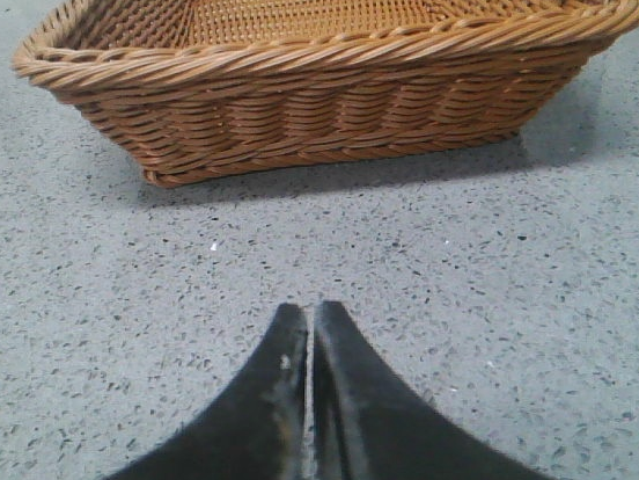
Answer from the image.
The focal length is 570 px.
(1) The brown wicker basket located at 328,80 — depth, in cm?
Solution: Approximately 20.5 cm.
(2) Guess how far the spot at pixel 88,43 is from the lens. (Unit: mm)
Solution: Approximately 258 mm.
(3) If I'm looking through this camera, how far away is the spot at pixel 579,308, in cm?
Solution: Approximately 18.1 cm.
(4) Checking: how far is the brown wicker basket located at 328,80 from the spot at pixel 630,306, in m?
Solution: Approximately 0.123 m.
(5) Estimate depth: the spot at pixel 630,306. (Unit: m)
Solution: Approximately 0.180 m.
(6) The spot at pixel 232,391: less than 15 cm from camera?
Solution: Yep.
